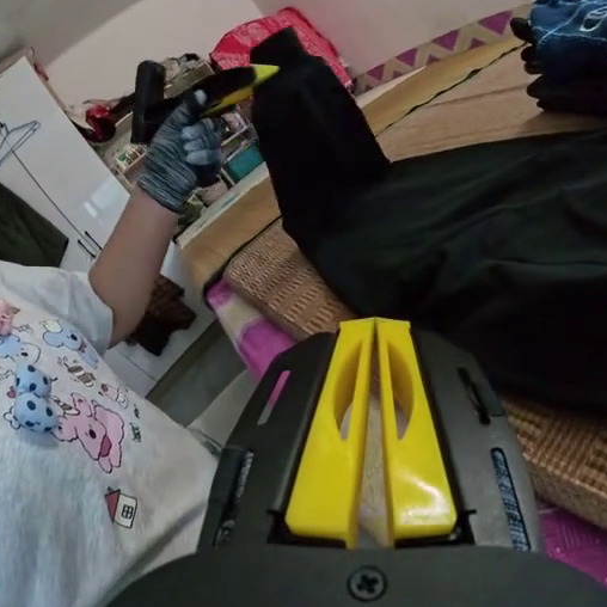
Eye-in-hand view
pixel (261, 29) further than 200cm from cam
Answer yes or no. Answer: Yes
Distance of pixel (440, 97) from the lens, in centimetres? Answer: I'd estimate 85cm.
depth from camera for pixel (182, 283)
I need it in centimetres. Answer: Depth: 252cm.
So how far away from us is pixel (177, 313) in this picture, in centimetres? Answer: Maybe 253cm.
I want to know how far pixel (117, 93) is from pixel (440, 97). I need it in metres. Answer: The distance is about 2.90m.
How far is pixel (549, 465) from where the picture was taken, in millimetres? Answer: About 123mm.
